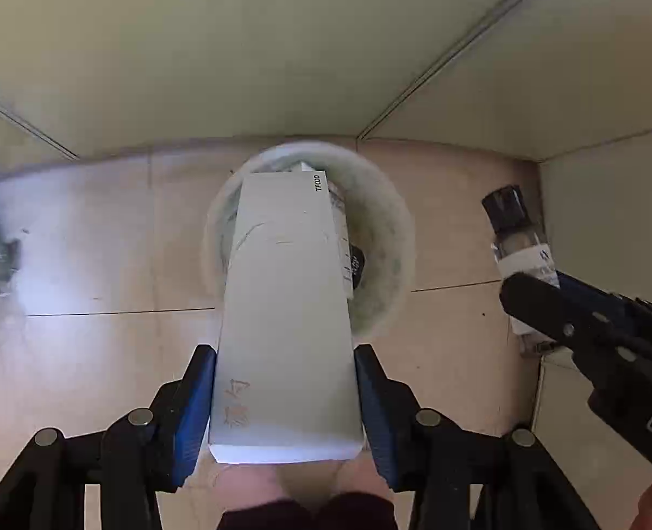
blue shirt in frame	nope
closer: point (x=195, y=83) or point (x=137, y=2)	point (x=137, y=2)
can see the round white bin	yep
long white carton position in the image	(x=285, y=311)
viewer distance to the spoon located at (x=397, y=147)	no spoon in view
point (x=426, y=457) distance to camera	65 millimeters
